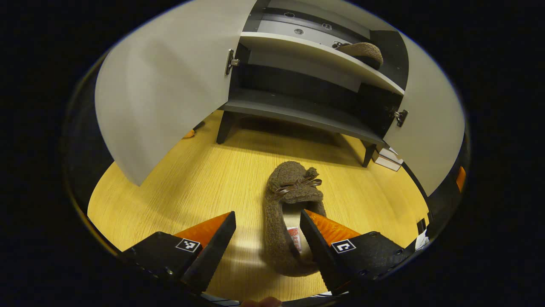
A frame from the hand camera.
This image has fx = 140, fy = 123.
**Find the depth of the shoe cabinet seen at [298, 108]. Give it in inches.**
About 14.0 inches

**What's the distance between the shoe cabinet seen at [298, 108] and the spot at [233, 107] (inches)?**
About 7.0 inches

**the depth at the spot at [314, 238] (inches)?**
About 3.7 inches

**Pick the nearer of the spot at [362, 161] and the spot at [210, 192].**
The spot at [210, 192]

